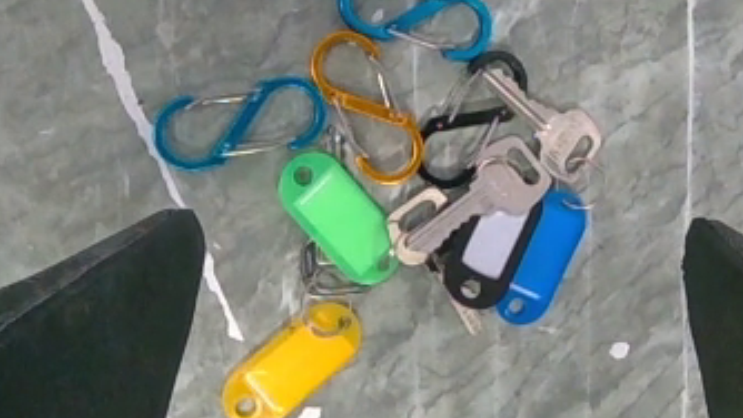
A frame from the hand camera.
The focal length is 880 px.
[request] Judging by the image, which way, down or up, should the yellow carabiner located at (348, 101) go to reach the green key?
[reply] down
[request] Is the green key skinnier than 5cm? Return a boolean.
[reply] true
